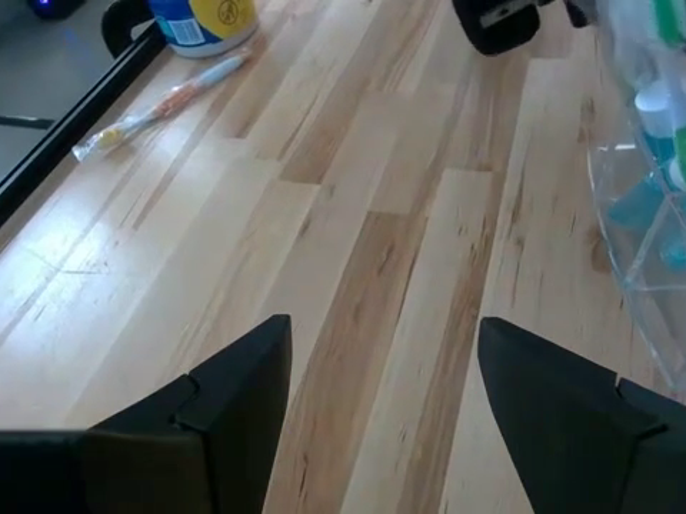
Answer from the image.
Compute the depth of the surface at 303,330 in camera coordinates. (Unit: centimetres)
approx. 28.4 centimetres
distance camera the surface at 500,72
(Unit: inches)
approx. 15.8 inches
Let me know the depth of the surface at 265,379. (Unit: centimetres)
approx. 8.2 centimetres
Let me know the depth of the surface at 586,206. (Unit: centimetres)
approx. 30.1 centimetres
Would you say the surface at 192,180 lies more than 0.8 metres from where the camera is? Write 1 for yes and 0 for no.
0
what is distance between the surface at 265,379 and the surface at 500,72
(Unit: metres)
approx. 0.396 metres
